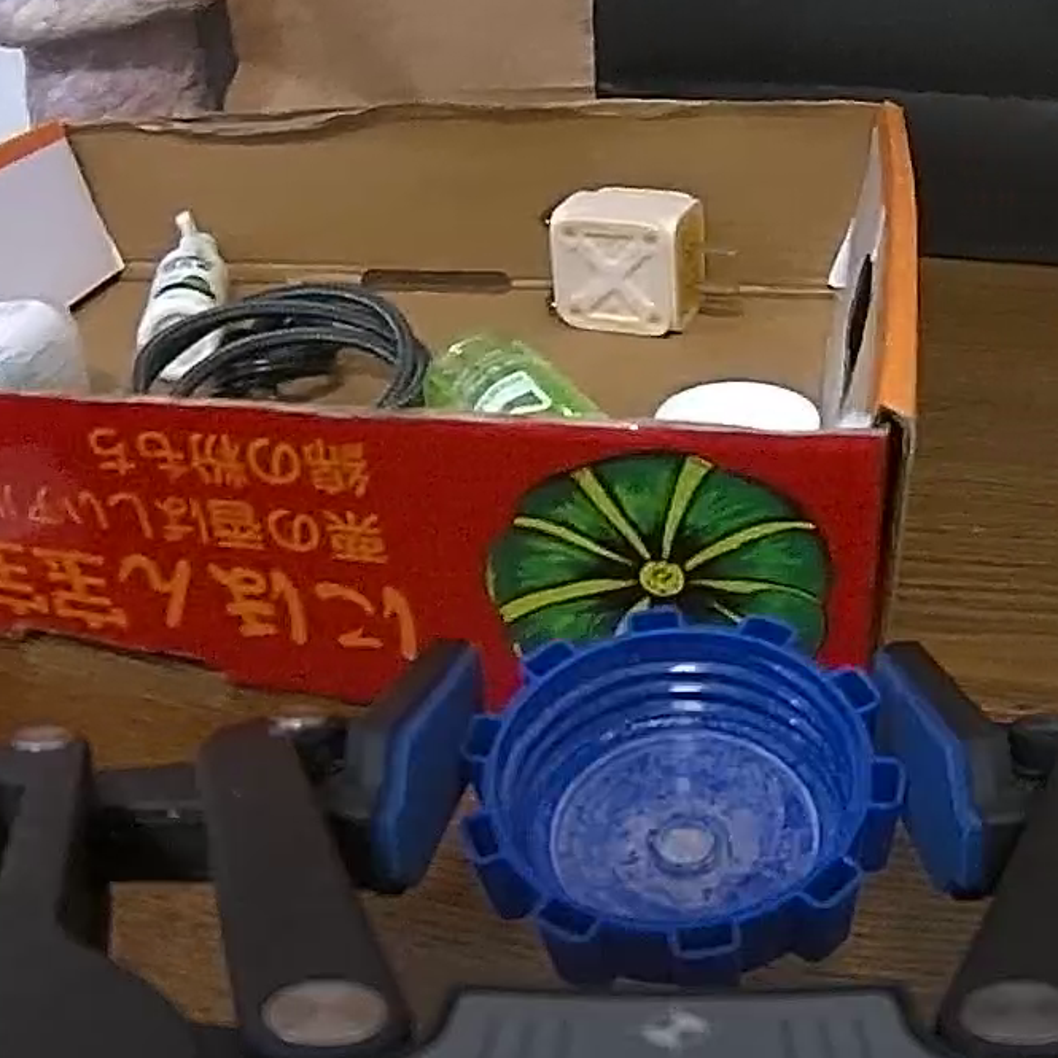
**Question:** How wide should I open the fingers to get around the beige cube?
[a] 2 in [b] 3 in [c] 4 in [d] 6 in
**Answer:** a

